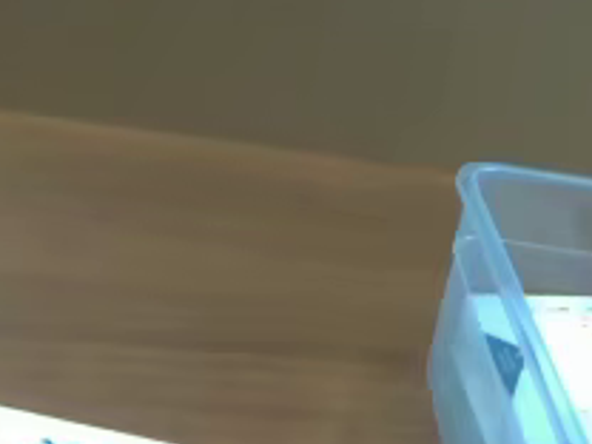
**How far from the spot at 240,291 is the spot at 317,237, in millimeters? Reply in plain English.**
Straight-line distance, the spot at 317,237 to the spot at 240,291: 79 millimeters.

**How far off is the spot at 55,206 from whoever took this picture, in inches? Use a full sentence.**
In camera coordinates, the spot at 55,206 has a depth of 19.8 inches.

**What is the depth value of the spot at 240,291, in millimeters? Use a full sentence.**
Seen from the camera, the spot at 240,291 lies at a depth of 460 millimeters.

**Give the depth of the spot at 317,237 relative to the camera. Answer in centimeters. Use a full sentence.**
Looking through the camera, the spot at 317,237 is about 52.3 centimeters away.

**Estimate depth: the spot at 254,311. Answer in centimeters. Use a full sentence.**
From where the picture was taken, the spot at 254,311 is about 44.7 centimeters away.

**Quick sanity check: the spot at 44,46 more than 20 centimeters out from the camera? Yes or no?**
Yes.

